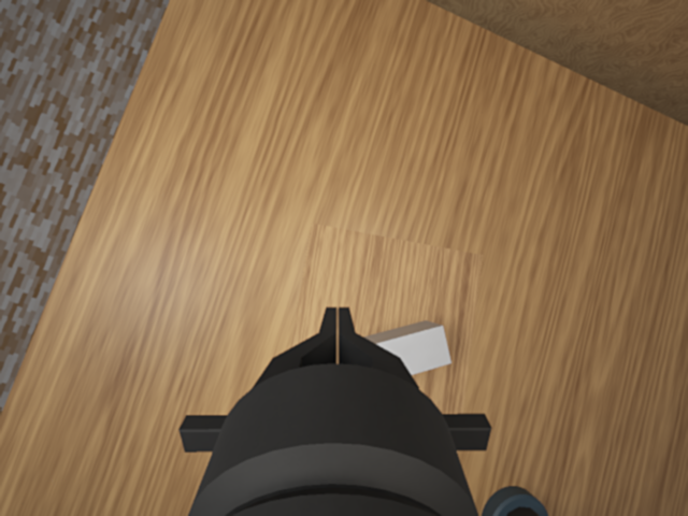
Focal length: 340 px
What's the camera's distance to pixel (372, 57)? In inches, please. 17.8 inches from the camera.
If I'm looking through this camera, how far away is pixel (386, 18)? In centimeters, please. Around 45.9 centimeters.
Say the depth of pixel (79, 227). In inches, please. Pixel (79, 227) sits about 14.9 inches away.
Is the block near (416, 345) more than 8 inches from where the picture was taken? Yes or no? Yes
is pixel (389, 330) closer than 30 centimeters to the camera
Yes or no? No
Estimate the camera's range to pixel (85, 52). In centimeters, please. Pixel (85, 52) sits about 101.1 centimeters away.
